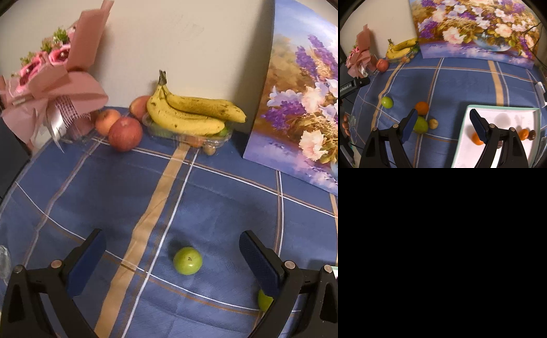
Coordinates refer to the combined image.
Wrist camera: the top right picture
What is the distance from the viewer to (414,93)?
0.822ft

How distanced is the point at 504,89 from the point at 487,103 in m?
0.08

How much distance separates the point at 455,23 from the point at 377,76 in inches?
19.78

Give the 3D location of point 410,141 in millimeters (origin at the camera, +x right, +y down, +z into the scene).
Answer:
(-90, 148, 171)

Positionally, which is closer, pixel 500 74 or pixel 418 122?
pixel 418 122

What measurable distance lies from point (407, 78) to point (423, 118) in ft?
0.58

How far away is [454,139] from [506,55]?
0.36 meters

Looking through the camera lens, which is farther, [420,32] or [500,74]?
[420,32]

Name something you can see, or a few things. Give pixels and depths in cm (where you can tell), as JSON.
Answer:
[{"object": "green fruit", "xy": [421, 124], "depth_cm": 16.8}, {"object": "small tan fruit", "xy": [433, 123], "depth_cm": 17.8}, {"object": "brown fruit", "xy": [532, 135]}, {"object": "white tray", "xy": [501, 108], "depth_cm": 15.7}]

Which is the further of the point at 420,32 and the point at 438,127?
the point at 420,32

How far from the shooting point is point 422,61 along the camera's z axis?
1.101 ft

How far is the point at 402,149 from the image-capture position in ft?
0.14

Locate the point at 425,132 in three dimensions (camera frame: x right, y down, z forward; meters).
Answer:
(-0.045, 0.116, 0.182)

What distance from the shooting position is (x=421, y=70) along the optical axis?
11.82 inches

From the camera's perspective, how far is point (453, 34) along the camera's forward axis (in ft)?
0.79

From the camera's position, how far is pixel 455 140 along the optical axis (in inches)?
6.38

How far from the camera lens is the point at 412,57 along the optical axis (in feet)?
1.18

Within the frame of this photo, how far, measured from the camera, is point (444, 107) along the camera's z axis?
211 millimetres
